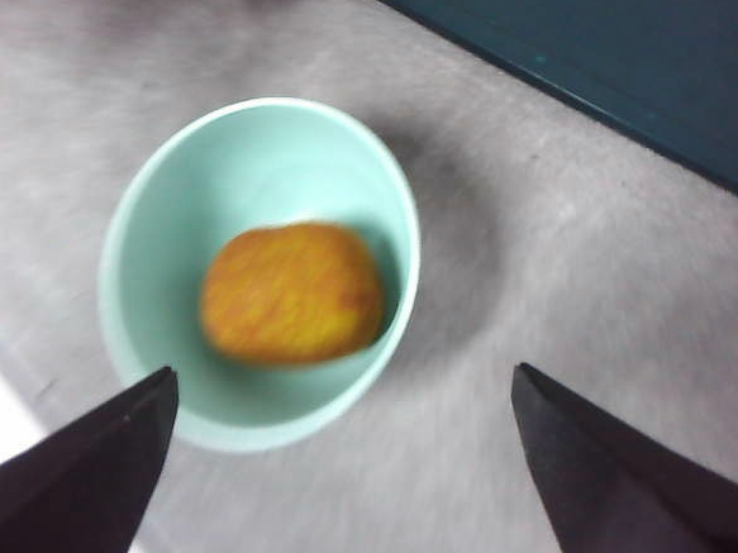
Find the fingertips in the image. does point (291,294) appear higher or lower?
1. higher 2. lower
1
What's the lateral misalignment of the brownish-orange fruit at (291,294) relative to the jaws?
0.8 in to the left
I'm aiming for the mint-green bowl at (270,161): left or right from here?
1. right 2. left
2
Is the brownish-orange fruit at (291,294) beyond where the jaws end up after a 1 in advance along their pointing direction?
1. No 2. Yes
2
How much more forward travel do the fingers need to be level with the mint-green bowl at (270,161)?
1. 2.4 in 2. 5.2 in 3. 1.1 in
2
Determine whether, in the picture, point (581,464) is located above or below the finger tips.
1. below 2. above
1
